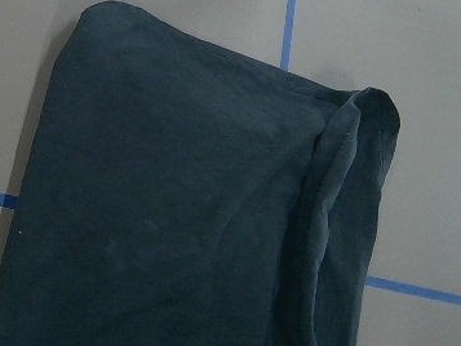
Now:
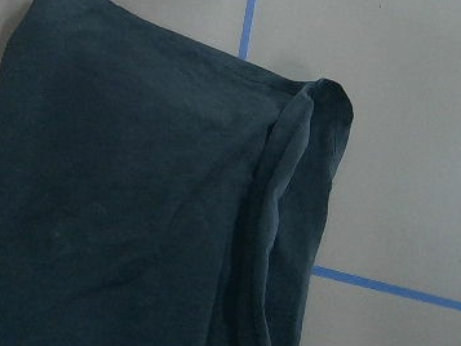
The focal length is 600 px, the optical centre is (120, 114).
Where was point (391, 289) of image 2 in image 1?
[443, 298]
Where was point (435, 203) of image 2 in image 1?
out of view
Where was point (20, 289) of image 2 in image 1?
[74, 309]
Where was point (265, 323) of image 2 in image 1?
[319, 336]
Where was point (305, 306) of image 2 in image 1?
[358, 318]
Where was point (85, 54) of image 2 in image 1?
[130, 72]
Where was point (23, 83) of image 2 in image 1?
[71, 102]
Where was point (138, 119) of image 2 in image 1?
[184, 134]
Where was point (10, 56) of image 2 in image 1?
[58, 76]
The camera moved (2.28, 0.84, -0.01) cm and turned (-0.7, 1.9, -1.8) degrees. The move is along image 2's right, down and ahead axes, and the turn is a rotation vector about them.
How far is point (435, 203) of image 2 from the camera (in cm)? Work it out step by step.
In image 1: out of view, so can't triangulate
Depth ≈ 71.8 cm
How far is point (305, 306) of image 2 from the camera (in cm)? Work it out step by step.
In image 1: (358, 318)
Lens distortion: small
Corrected for the turn = (358, 318) rotated by (0.7, -1.9, 1.8) degrees = (328, 314)
Parallax in x = 328 − 305 = 23 px
Pixels from centre = 328 − 120 = 208 px
Depth = (focal length × move right − pixels from centre × move ahead) / parallax = (600 × 2.28 − 208 × (-0.01)) / 23 = (1368 − (-2.08)) / 23 = 1370.08 / 23 = 59.6 cm
